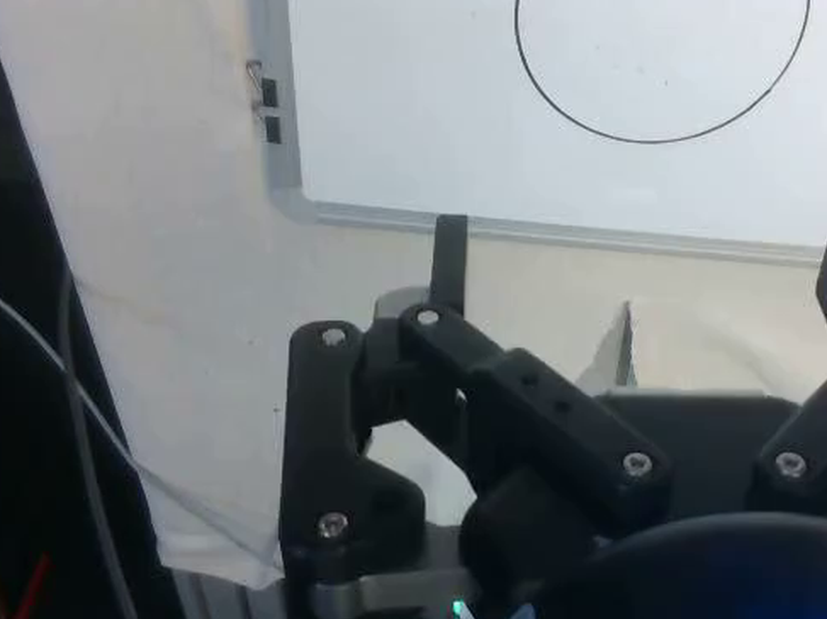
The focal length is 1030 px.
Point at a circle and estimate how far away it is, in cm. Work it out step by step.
Location: (663, 38)
Edge pixels: (522, 47), (793, 47)
Size in pixels = 793 - 522 = 271 px
Actual size ~ 14.3 cm
Depth = focal length * actual size / size in pixels = 1030 * 14.3 / 271 = 54.4 cm
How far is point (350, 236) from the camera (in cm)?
65.2
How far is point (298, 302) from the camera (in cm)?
70.1
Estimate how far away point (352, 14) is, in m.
0.543
